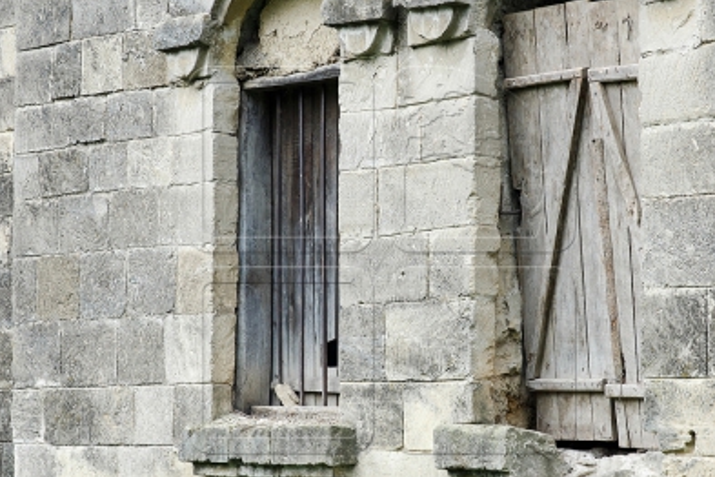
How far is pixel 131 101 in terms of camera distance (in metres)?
8.54

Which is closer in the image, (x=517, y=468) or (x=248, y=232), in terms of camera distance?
(x=517, y=468)

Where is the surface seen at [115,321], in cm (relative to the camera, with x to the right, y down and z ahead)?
(-127, 44, 852)

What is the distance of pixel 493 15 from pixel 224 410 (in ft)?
7.87

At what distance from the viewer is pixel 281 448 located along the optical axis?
7.61 meters

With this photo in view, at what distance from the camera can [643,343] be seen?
6.53m

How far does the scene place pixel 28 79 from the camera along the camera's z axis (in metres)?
9.03

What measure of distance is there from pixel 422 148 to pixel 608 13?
1.02 metres

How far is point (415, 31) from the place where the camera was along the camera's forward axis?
733 cm

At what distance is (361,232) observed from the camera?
7549 millimetres

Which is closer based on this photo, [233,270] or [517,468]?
[517,468]

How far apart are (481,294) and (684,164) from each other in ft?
3.82

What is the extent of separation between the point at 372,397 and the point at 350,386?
0.47 ft

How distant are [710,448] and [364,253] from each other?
2005 millimetres

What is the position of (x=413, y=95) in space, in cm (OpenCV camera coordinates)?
(26, -65, 736)

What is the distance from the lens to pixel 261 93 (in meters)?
8.36

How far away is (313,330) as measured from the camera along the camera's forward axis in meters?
8.11

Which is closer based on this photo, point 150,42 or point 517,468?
point 517,468

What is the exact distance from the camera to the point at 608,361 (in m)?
6.97

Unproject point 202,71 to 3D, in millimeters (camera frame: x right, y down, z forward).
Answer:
(-784, -844, 8228)

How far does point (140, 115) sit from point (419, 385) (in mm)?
2291
